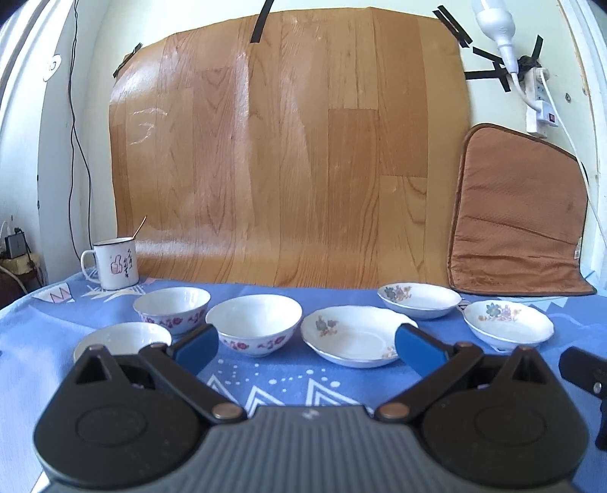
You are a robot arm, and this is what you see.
The estimated depth of the spot at pixel [320, 239] from the camera is 51.3 centimetres.
The spot at pixel [418, 392] lies at a distance from the spot at pixel [364, 93] of about 49.9 centimetres.
The distance between the lens and the spot at pixel [418, 392] is 6.5 centimetres.
The z-distance from the camera to the spot at pixel [483, 103] is 40.8 centimetres.
